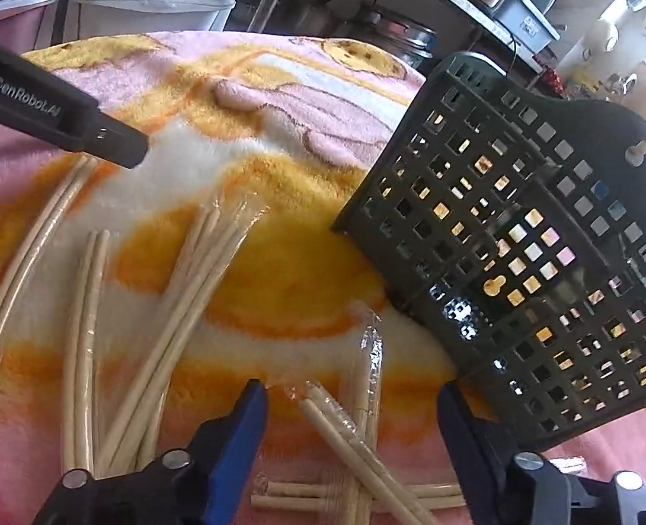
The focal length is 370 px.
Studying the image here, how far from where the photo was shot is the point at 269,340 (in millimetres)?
145

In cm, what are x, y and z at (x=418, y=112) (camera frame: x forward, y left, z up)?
(15.3, -4.2, 7.0)

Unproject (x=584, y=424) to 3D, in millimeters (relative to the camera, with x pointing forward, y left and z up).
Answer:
(129, -125, -76)

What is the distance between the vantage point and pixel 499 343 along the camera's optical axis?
0.513 feet

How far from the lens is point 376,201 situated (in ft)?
0.613

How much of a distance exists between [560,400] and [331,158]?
205 mm

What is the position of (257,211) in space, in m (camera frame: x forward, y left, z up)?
(0.181, 0.033, 0.026)

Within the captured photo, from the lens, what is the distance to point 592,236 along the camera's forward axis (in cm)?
16.5

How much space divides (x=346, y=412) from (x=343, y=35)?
1.056m

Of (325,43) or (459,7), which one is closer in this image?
(325,43)

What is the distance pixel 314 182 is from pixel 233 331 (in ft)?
0.399

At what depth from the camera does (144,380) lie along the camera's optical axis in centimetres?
10.4

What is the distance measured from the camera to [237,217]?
6.56 inches

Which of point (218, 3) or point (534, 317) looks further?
point (218, 3)

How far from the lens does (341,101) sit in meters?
0.338

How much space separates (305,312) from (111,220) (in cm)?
10.0

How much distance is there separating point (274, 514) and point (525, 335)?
0.427ft

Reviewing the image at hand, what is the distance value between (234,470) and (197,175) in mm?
155

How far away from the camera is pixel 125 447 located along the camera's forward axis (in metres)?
0.088

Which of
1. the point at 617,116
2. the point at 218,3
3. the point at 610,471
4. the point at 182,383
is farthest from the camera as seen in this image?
the point at 218,3

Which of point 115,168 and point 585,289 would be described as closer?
point 585,289

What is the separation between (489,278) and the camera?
0.156 m

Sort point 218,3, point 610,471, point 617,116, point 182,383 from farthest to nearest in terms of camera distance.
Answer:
point 218,3
point 610,471
point 617,116
point 182,383
